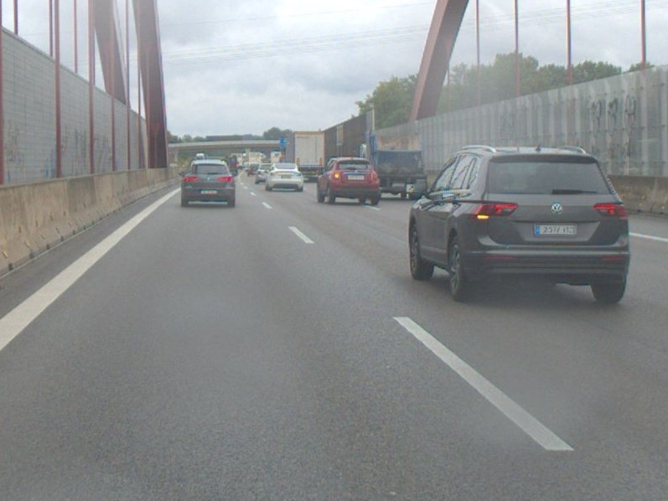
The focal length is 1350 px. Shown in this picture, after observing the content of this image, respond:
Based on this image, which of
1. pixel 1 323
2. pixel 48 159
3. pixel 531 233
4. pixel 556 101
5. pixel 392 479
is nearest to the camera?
pixel 392 479

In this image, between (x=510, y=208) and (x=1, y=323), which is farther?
(x=510, y=208)

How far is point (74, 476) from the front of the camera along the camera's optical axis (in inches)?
255

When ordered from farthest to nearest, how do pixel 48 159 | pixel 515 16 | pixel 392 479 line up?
1. pixel 515 16
2. pixel 48 159
3. pixel 392 479

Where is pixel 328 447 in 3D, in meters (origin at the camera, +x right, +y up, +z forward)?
(-0.03, -0.99, 7.27)

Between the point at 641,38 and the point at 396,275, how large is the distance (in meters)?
31.9

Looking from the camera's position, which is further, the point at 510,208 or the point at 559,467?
the point at 510,208

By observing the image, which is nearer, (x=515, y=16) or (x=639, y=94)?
(x=639, y=94)

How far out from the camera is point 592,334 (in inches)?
477

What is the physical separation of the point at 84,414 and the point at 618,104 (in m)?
39.9

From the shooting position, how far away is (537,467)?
22.6ft

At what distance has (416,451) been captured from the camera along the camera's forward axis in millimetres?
7100

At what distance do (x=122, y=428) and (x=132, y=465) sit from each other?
3.19ft

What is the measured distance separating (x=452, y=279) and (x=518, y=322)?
11.7 feet

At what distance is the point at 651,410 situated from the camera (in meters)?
8.47

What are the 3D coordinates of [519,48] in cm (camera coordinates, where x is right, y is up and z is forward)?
(913, 957, 6728)

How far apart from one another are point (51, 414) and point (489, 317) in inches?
246

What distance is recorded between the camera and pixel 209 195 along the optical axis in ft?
133

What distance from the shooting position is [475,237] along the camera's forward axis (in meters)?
14.1

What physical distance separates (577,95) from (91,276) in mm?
36835

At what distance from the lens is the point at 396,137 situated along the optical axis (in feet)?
185

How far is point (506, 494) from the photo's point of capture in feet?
20.8

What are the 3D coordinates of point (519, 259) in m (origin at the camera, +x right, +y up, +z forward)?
(1.74, -0.07, 12.99)
